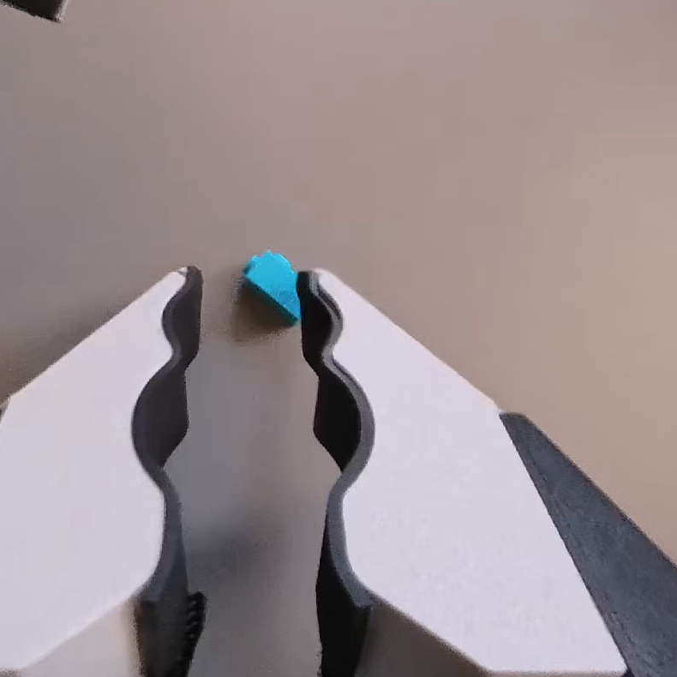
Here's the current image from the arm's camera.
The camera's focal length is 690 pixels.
### Say which is more distant from the camera: the spot at (478, 499) or the small teal brick at pixel (272, 290).
The small teal brick at pixel (272, 290)

### Which is further into the scene, the spot at (118, 84) or the spot at (575, 59)?
The spot at (575, 59)

### The tabletop at pixel (327, 90) is how far from the camera?
17.6 centimetres

### How far is the small teal brick at pixel (272, 290) located from the tabletop at pixel (327, 90)?
5.6 centimetres

